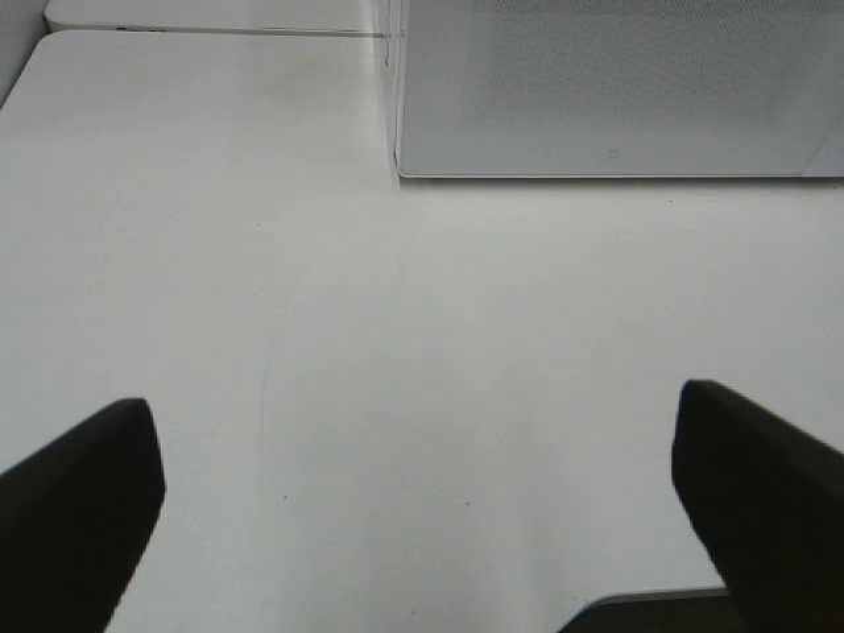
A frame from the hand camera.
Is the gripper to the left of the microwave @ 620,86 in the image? yes
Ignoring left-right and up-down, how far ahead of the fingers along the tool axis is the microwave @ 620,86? approx. 40.9 centimeters
